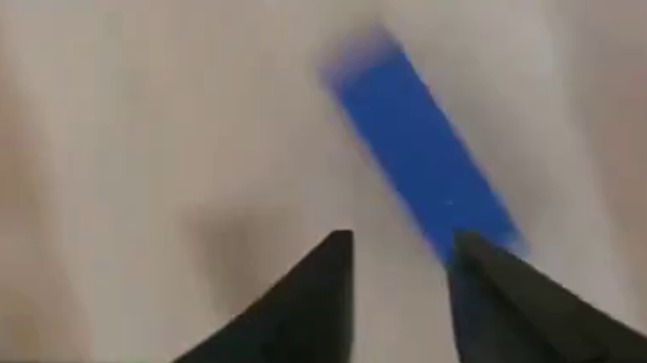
The straight-line distance between the gripper tips and the blue slab near column 420, row 166 is 3.0 in.
